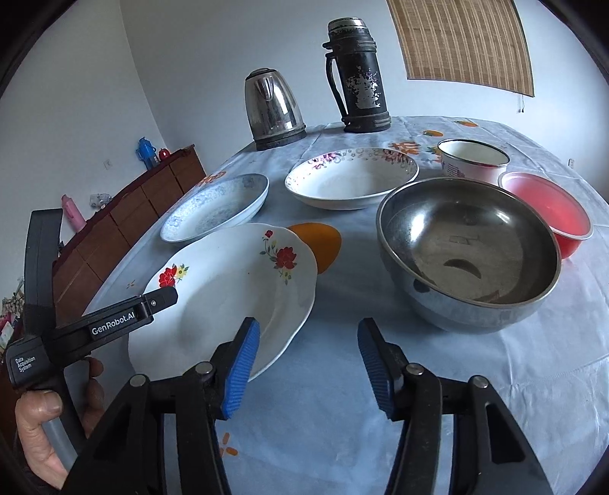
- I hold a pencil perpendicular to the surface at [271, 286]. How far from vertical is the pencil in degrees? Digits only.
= 21
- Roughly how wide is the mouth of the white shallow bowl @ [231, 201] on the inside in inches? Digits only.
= 6.7
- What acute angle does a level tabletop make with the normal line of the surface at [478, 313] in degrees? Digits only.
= 1
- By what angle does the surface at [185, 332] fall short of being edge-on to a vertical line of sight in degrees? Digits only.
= 87
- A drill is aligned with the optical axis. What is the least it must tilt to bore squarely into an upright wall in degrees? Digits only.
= 37
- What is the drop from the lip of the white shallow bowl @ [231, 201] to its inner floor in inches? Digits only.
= 1.1
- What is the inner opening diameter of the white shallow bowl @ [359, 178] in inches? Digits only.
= 6.7
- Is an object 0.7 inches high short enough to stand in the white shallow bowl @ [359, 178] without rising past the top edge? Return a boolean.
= true
